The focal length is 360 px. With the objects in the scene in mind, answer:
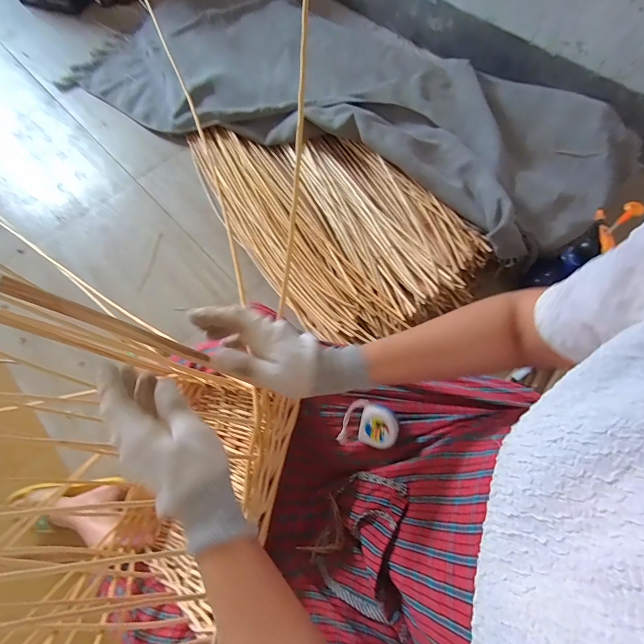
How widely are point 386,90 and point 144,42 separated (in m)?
1.00

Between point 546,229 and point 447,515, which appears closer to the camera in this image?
point 447,515

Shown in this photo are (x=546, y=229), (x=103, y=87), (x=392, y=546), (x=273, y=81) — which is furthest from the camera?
(x=103, y=87)

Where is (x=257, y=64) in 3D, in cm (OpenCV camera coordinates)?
(-22.9, -90.6, 127.0)

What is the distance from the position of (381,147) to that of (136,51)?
1.14 m

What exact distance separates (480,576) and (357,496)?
0.26 meters

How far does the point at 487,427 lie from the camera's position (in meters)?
0.42

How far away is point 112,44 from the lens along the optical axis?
4.771 feet

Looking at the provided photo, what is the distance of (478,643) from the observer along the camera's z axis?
0.757 ft

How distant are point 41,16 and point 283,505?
2111 mm

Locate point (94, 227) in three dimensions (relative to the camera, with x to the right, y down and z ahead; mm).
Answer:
(-713, -298, 1129)

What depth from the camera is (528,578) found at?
0.23 m

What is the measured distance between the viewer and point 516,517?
0.25 m

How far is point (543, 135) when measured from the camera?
1065 millimetres

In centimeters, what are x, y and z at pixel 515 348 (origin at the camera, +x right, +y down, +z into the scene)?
(20.5, 2.8, 38.3)

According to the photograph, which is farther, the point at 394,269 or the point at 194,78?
the point at 194,78

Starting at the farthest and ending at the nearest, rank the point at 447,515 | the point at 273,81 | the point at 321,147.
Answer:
the point at 273,81 → the point at 321,147 → the point at 447,515

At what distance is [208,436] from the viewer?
0.31 meters

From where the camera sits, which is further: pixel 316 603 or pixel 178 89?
pixel 178 89

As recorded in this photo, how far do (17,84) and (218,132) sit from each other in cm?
89.1

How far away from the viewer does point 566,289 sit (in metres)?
0.32

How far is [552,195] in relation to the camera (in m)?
0.98

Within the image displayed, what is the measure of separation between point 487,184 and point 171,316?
0.91 m
